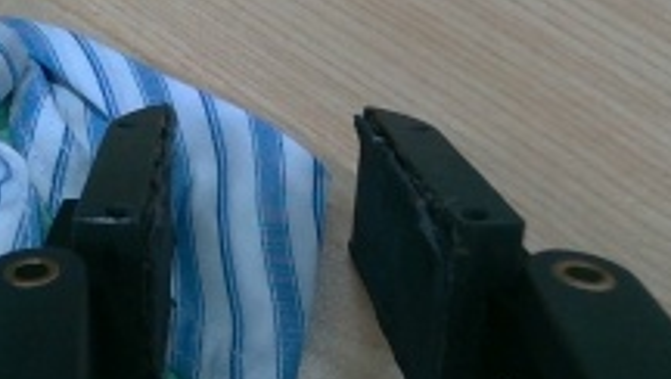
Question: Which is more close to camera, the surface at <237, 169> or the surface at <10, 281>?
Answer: The surface at <10, 281>.

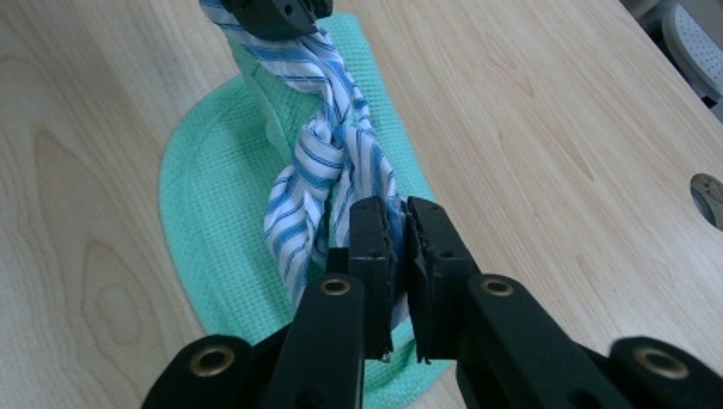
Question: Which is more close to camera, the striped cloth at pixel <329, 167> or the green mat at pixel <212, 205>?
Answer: The striped cloth.

